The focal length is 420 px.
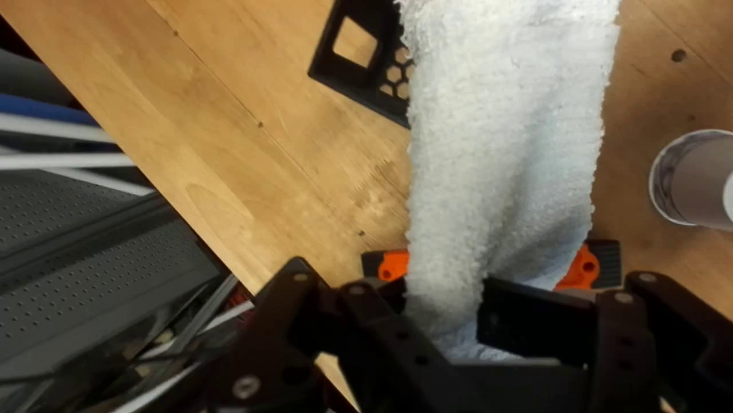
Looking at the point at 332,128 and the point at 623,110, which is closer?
the point at 623,110

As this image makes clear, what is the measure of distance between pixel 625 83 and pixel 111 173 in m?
1.255

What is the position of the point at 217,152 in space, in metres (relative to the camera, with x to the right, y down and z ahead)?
(-0.165, -0.061, 0.460)

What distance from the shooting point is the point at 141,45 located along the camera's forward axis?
0.462 meters

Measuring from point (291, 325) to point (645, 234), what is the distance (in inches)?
14.04

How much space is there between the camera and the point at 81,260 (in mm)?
1019

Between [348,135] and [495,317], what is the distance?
30.9 centimetres

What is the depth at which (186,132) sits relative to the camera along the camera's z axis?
1.529ft

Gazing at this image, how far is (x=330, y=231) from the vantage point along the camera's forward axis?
439 mm

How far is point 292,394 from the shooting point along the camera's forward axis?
0.081 m

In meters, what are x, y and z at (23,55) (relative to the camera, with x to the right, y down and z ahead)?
(-0.907, -0.404, 1.109)

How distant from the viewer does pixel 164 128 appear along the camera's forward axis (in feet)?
1.553

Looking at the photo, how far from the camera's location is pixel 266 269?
0.468m

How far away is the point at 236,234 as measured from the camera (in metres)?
0.471

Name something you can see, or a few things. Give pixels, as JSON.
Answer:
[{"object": "towel", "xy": [504, 143]}, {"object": "box", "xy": [364, 86]}]

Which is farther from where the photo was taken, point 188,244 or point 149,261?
point 188,244

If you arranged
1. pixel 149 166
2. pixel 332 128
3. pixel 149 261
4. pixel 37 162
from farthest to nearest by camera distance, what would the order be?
pixel 149 261
pixel 37 162
pixel 149 166
pixel 332 128

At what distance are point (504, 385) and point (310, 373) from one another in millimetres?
41
